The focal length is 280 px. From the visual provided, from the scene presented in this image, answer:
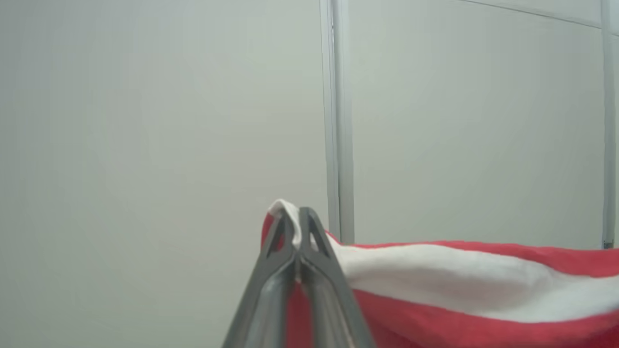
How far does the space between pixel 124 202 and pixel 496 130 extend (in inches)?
40.01

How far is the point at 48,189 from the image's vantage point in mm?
504

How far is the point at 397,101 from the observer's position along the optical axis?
0.754 m

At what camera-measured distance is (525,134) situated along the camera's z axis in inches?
34.95

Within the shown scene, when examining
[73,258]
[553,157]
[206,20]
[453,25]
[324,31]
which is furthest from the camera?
[553,157]

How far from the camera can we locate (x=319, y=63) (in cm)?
69.3

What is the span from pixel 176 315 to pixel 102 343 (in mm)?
150

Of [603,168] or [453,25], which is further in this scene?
[603,168]

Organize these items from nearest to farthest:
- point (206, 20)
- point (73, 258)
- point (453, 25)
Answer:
point (73, 258) → point (206, 20) → point (453, 25)

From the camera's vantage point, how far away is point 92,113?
1.765ft

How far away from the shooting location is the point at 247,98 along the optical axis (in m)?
0.637

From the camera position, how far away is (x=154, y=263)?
21.88 inches

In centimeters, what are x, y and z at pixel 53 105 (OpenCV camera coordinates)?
(-49.9, -13.5, 51.6)

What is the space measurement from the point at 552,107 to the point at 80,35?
1327 mm

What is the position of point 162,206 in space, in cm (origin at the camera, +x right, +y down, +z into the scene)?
(-31.2, 6.9, 56.9)

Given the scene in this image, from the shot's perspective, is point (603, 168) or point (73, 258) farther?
point (603, 168)

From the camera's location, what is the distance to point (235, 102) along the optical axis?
0.629 metres

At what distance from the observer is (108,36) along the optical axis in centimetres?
55.4

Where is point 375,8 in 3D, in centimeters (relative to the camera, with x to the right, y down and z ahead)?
(17.2, -42.8, 73.9)

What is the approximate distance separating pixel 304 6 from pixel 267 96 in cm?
24.2

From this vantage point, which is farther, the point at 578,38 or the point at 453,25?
the point at 578,38

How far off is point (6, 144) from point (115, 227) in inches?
9.88

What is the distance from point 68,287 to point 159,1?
61.7 cm
